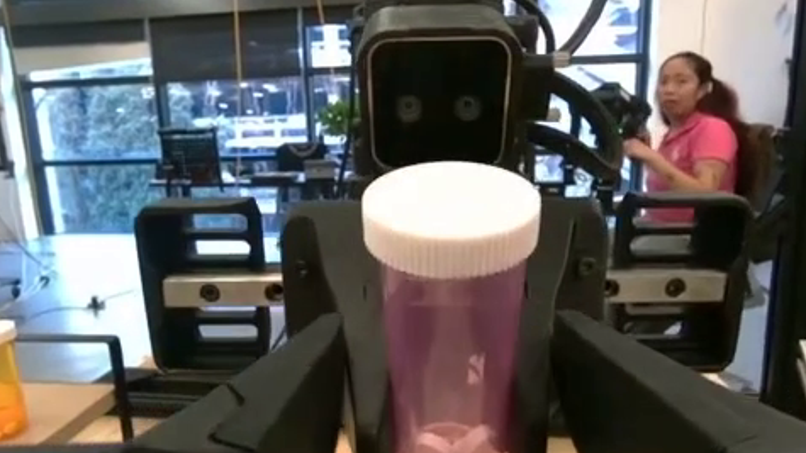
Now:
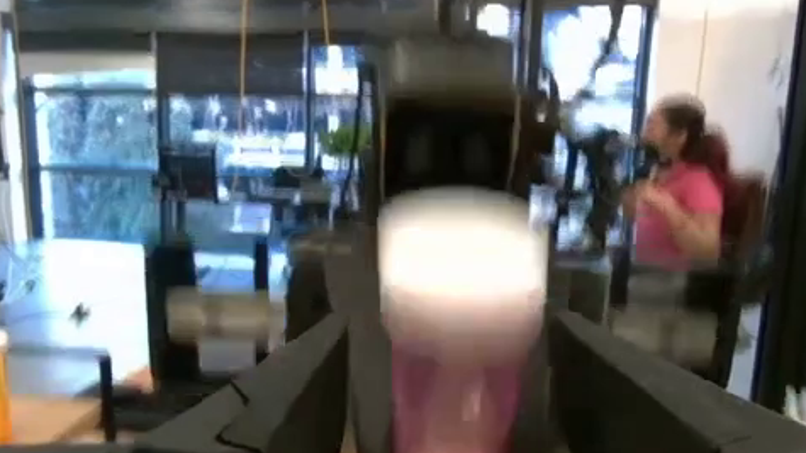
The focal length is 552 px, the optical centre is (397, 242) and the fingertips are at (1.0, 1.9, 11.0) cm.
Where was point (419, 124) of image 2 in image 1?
[406, 72]
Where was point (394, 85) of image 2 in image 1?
[377, 34]
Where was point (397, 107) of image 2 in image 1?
[382, 57]
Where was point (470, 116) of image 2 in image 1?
[459, 60]
